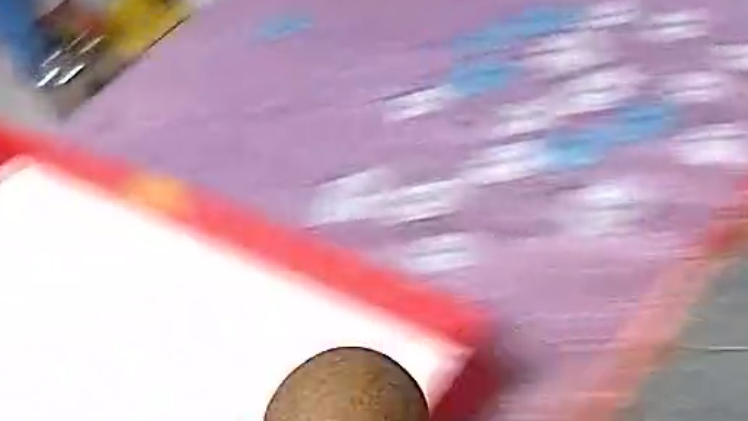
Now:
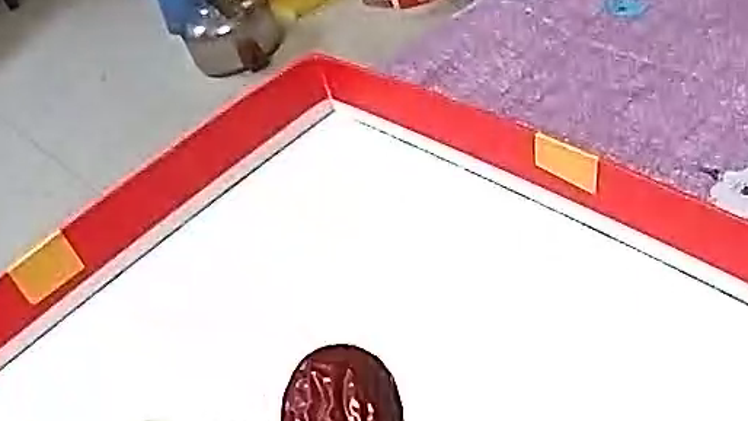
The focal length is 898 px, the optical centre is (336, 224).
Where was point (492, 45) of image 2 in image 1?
[163, 84]
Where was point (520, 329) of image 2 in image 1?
[123, 352]
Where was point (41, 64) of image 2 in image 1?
out of view
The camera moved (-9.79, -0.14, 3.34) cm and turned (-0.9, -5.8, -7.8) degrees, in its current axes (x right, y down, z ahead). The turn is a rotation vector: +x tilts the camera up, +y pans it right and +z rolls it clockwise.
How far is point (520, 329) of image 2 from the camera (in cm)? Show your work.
Same point in image 1: (123, 352)
Lens distortion: small
Without the rotation = (123, 352) rotated by (0.9, 5.8, 7.8) degrees = (203, 312)
Shift in x = 203 − 520 = -317 px
Pixels from centre = 203 − 336 = -133 px
Depth = (focal length × move right − pixels from centre × move ahead) ÷ shift = (898 × (-9.79) − (-133) × 3.34) ÷ (-317) = (-8791.42 − (-444.22)) ÷ (-317) = -8347.2 ÷ (-317) = 26.3 cm
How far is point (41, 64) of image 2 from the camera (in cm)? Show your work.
Same point in image 1: out of view, so can't triangulate
Depth ≈ 256.6 cm
